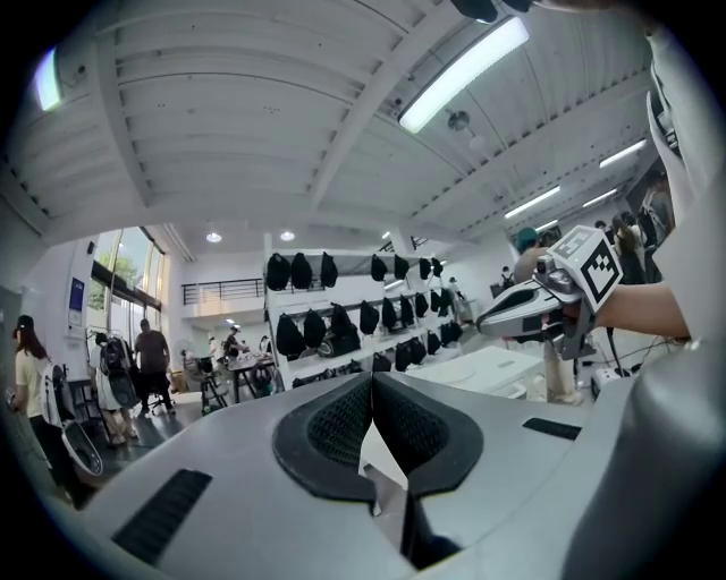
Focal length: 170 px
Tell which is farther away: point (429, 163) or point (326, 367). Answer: Point (429, 163).
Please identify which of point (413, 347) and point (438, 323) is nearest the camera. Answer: Point (413, 347).
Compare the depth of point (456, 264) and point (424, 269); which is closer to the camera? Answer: Point (424, 269).
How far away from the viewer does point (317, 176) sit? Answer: 166cm.
